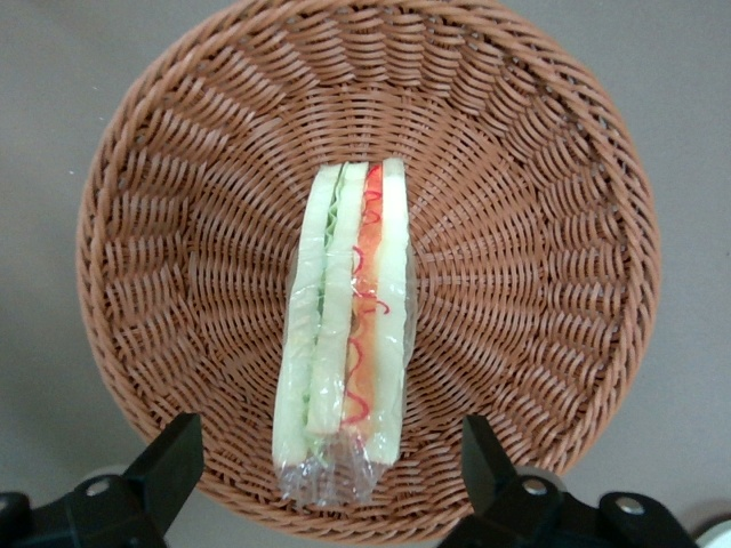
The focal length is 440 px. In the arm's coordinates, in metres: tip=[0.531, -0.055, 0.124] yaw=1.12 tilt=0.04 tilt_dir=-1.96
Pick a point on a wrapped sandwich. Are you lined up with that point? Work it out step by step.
Wrapped sandwich: at (345, 331)
Where the gripper would land: (335, 421)
Offset right in the picture ≈ 0.003 m
Offset up in the picture ≈ 0.028 m
Picture right, in the arm's axes = (cos(yaw), sin(yaw)) = (cos(1.12), sin(1.12)) = (0.436, 0.900)
Picture up, in the arm's axes = (-sin(yaw), cos(yaw)) = (-0.900, 0.436)
Move = offset right × picture right + offset up × picture up = 0.003 × (0.436, 0.900) + 0.028 × (-0.900, 0.436) = (-0.024, 0.015) m
New position = tip + move = (0.531, -0.055) + (-0.024, 0.015) = (0.507, -0.040) m
Distance to move = √((-0.024)² + 0.015²) = 0.028 m
Lined up (within 0.02 m)? 0.028 ≥ 0.02, so no
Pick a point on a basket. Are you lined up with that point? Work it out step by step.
Basket: at (548, 228)
Where the gripper would land: (335, 421)
Offset right in the picture ≈ 0.114 m
Offset up in the picture ≈ 0.064 m
Picture right, in the arm's axes = (cos(yaw), sin(yaw)) = (cos(1.12), sin(1.12)) = (0.436, 0.900)
Picture up, in the arm's axes = (-sin(yaw), cos(yaw)) = (-0.900, 0.436)
Move = offset right × picture right + offset up × picture up = 0.114 × (0.436, 0.900) + 0.064 × (-0.900, 0.436) = (-0.008, 0.131) m
New position = tip + move = (0.531, -0.055) + (-0.008, 0.131) = (0.523, 0.076) m
Distance to move = √((-0.008)² + 0.131²) = 0.131 m
Lined up (within 0.02 m)? 0.131 ≥ 0.02, so no
